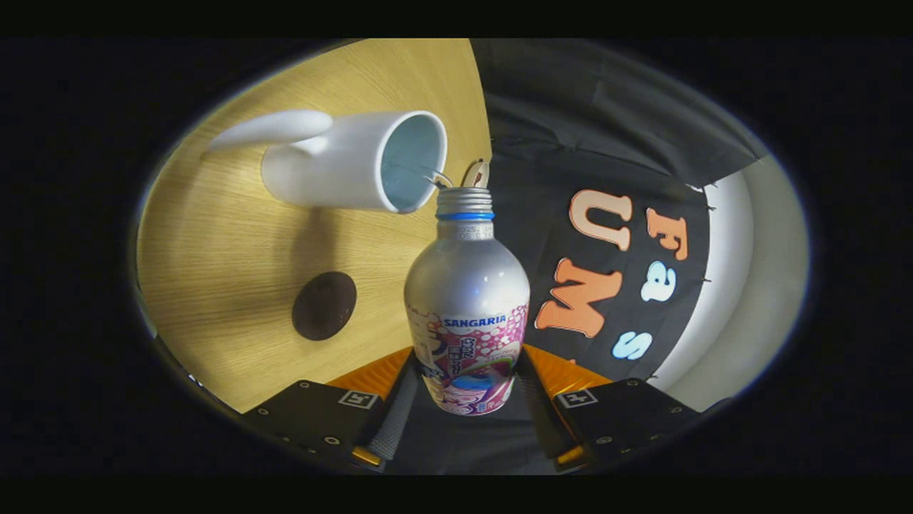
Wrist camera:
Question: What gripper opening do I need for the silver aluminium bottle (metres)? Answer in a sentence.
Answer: The breadth of the silver aluminium bottle is about 0.062 m.

